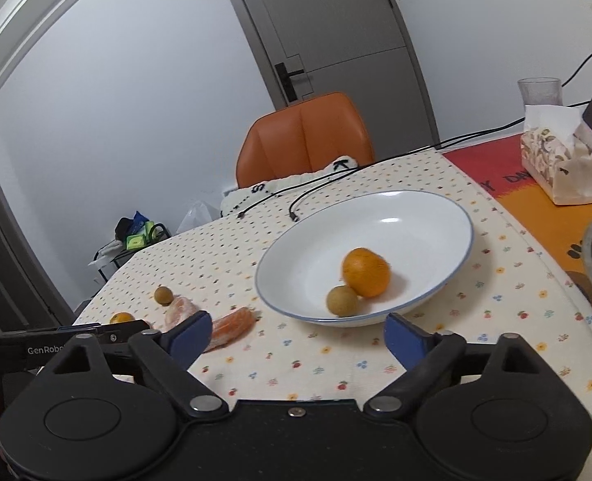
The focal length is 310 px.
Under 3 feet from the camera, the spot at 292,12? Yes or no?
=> No.
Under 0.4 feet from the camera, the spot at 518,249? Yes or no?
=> No.
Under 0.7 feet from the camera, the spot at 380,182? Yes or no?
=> No.
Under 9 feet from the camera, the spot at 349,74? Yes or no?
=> Yes.
